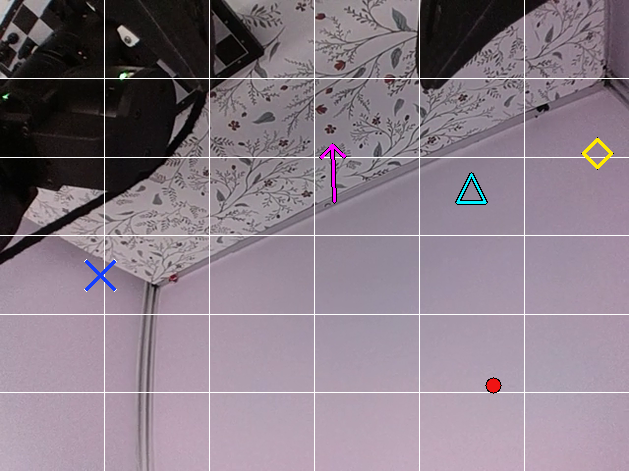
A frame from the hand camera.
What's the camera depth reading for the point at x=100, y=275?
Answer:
716 millimeters
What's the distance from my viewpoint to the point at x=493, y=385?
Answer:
374 millimeters
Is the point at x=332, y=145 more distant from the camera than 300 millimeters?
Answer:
yes
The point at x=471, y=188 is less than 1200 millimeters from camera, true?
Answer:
yes
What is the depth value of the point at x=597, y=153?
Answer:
411 millimeters
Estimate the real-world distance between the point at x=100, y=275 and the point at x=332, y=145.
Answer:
649 millimeters
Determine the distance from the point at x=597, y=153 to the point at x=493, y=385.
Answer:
413 millimeters
